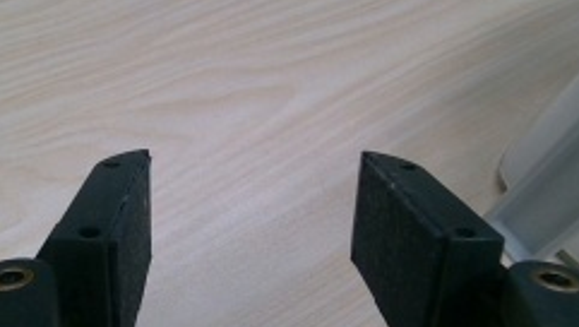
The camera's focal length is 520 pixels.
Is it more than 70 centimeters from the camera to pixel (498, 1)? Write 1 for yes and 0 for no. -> 0
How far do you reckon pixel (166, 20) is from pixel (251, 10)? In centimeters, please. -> The 3D distance between pixel (166, 20) and pixel (251, 10) comes to 4.4 centimeters.
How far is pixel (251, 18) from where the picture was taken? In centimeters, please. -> The distance between the lens and pixel (251, 18) is 26.7 centimeters.
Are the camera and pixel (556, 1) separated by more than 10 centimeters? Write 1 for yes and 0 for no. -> 1
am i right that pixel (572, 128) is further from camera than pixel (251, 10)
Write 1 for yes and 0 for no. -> 0
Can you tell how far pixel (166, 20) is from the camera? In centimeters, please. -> The photo places pixel (166, 20) at a depth of 25.3 centimeters.
